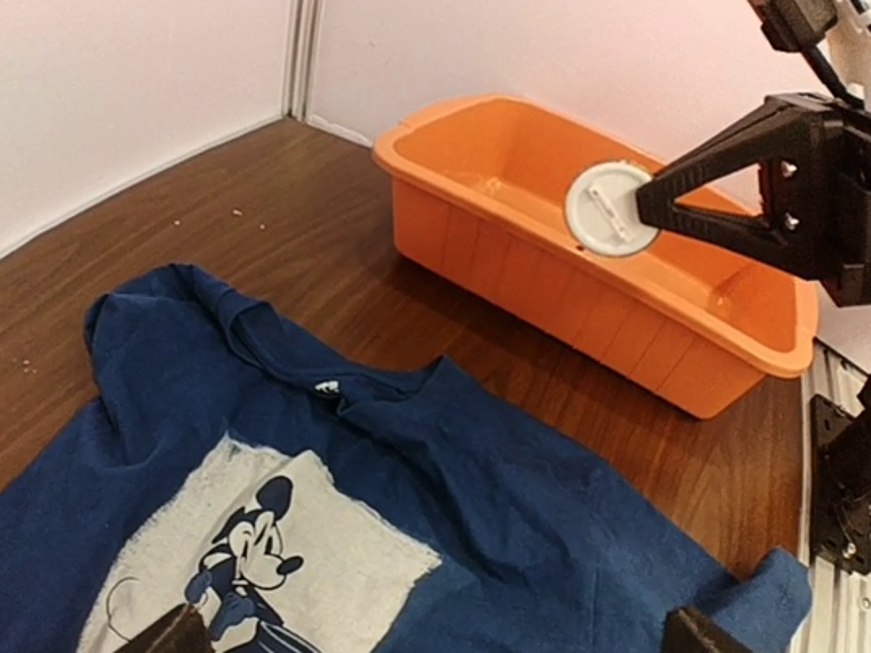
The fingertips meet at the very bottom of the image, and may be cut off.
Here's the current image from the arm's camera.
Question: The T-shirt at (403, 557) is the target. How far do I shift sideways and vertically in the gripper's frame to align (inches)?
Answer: Left: 0.7 in; down: 5.1 in.

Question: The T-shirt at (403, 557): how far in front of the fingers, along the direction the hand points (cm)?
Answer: 15.4 cm.

